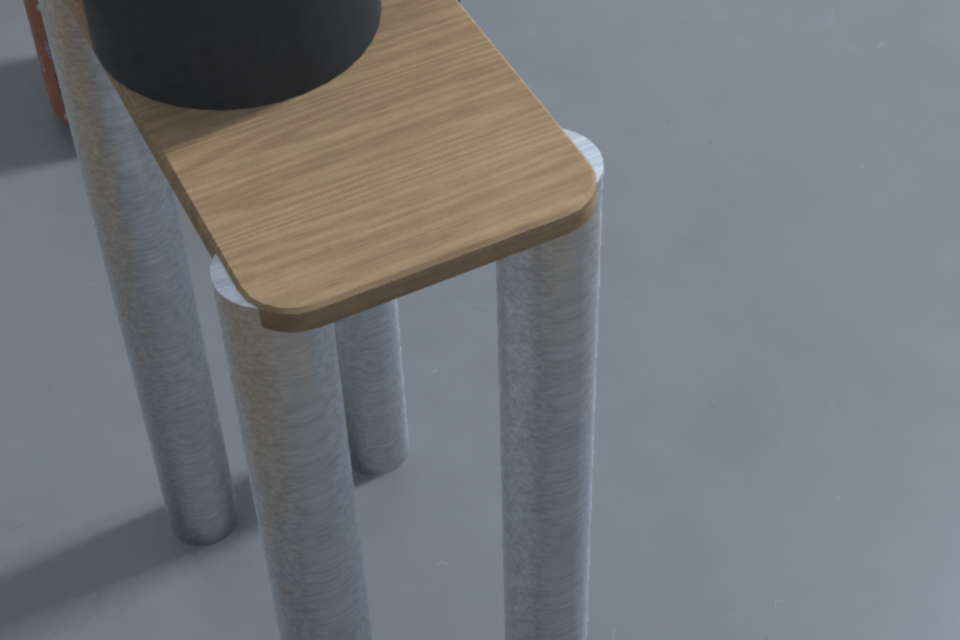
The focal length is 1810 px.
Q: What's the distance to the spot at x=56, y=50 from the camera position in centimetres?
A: 51.5 centimetres.
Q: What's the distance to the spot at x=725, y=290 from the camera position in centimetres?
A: 76.9 centimetres.
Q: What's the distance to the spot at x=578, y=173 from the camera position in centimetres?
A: 42.9 centimetres.
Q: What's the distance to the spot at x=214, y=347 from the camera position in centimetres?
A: 75.4 centimetres.
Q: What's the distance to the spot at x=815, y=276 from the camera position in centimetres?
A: 77.3 centimetres.
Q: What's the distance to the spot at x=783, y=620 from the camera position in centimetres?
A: 65.7 centimetres.
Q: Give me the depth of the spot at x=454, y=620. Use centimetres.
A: 66.0 centimetres.
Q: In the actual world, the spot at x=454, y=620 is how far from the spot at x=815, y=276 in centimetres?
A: 22.9 centimetres.
